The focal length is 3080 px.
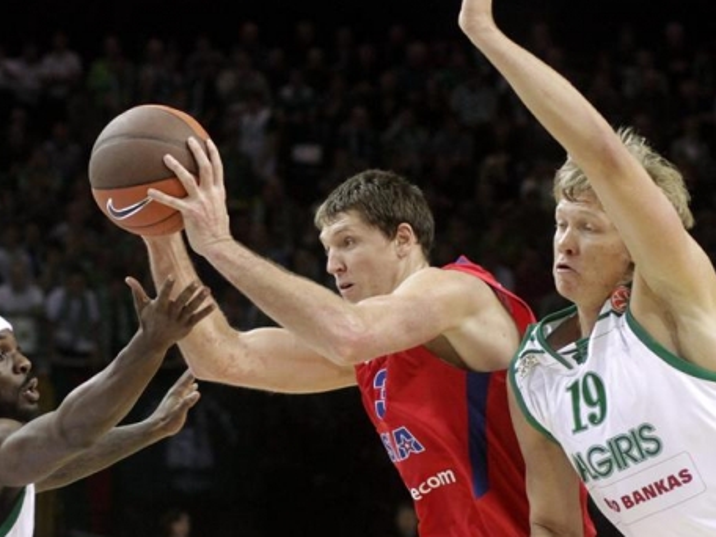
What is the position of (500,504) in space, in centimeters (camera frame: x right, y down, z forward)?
(45, 74, 972)

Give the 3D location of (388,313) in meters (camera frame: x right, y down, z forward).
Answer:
(0.09, 0.13, 9.00)

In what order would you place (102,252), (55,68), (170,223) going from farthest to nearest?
(55,68), (102,252), (170,223)

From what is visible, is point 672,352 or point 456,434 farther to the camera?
point 456,434

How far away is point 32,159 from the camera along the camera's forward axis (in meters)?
30.1

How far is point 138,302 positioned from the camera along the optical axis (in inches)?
365

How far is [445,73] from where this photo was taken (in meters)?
32.5

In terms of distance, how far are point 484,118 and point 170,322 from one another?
883 inches

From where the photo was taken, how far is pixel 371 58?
33.5 m

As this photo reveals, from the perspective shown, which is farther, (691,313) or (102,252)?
(102,252)

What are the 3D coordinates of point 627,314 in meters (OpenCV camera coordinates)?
(0.72, 0.12, 8.25)

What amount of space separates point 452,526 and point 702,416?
1.98 meters

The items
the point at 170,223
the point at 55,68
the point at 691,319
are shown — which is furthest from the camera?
the point at 55,68

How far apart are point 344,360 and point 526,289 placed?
16.8m

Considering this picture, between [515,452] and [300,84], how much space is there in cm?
2235

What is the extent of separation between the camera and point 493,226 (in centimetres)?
2729

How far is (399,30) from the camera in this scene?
34.3m

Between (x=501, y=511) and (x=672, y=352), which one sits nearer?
(x=672, y=352)

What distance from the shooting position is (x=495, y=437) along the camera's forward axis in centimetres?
980

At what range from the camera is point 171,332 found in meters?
9.04

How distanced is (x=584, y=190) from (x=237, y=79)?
23408 millimetres

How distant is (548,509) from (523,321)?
1.30 metres

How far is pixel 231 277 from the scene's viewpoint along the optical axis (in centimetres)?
869
